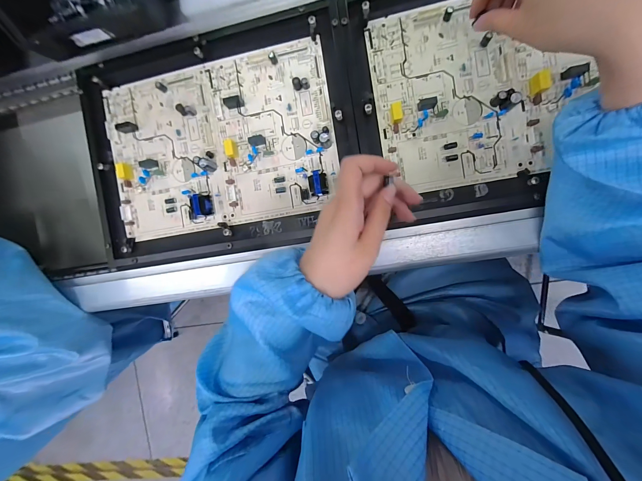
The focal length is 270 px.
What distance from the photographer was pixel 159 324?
696mm

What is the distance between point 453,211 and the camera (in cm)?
30.6

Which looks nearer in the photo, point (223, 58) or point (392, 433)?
point (392, 433)

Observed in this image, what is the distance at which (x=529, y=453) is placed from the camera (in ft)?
0.518

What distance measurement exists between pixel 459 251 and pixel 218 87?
34.2cm

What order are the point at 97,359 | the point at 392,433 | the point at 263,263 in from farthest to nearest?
1. the point at 97,359
2. the point at 263,263
3. the point at 392,433

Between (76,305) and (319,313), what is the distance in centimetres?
35.8

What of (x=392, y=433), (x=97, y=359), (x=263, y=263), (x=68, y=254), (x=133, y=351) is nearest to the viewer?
(x=392, y=433)

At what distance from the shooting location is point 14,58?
1.134 ft

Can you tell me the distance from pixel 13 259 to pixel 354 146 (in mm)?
459

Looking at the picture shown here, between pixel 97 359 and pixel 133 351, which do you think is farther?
pixel 133 351

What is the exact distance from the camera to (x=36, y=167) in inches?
18.91

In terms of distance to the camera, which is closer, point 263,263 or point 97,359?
point 263,263

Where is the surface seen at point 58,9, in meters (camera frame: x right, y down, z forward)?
(-0.304, -0.267, 0.318)

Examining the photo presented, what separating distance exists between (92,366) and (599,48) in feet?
2.135

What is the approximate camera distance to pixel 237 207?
1.117 ft

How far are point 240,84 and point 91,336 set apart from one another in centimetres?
39.3

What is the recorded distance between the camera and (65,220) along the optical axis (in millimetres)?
468

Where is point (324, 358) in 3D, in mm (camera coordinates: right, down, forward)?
(6, 196, 456)

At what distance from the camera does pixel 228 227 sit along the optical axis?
1.119 ft

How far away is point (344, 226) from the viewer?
21.6cm

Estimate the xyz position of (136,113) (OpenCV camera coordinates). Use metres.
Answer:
(-0.236, -0.162, 0.352)

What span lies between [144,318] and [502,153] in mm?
753
